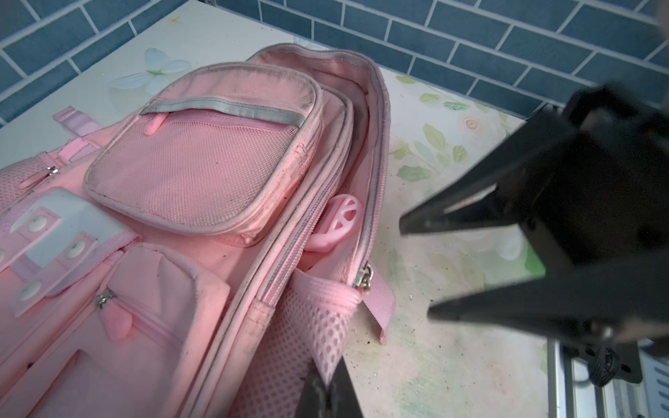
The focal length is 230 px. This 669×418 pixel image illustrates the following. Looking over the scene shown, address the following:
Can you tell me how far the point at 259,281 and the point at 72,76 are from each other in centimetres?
51.6

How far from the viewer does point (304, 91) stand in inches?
7.30

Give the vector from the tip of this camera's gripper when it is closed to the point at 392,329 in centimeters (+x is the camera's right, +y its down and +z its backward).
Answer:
(6.7, 5.3, -14.9)

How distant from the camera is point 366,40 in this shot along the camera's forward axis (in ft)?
1.538

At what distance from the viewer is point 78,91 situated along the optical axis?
0.345 metres

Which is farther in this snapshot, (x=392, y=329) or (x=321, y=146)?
(x=392, y=329)

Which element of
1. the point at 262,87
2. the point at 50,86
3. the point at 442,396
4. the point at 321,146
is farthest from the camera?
the point at 50,86

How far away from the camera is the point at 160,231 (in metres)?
0.172

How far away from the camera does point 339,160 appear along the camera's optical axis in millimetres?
157

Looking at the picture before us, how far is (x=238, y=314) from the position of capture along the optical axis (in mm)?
112

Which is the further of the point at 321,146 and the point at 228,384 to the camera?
the point at 321,146

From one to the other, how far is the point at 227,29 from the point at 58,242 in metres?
0.447

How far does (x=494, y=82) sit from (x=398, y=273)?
0.425 meters

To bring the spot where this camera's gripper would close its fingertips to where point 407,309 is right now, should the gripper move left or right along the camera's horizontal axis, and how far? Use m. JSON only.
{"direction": "right", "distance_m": 0.086}

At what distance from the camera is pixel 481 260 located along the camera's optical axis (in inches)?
11.33

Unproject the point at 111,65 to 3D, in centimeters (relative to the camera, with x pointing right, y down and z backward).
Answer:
(-34.3, -23.6, -37.3)

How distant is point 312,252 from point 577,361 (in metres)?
0.323

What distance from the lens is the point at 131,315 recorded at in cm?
14.4

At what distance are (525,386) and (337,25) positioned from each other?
0.598 m

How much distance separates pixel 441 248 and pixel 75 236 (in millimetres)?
352

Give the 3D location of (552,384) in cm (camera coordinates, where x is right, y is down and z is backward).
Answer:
(23.0, 15.3, -23.8)

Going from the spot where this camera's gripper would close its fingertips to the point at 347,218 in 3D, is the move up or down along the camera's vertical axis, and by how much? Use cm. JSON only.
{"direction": "up", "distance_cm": 5.2}

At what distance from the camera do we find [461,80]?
46.2cm

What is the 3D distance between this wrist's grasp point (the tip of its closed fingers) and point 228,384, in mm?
50

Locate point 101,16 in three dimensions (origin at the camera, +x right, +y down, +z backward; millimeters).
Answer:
(-370, -319, -386)

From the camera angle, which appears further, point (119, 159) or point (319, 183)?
point (119, 159)

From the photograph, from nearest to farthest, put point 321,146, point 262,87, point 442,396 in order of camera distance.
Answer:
point 321,146 < point 262,87 < point 442,396
